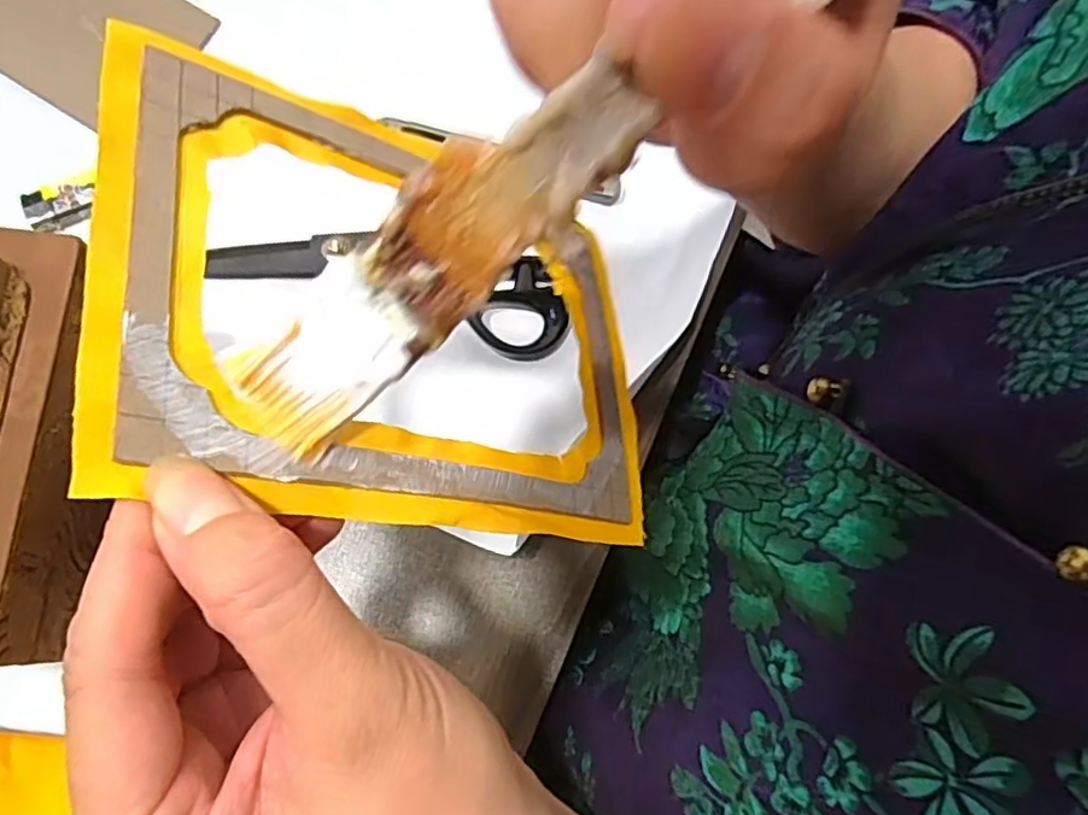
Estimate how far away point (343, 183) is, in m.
0.175
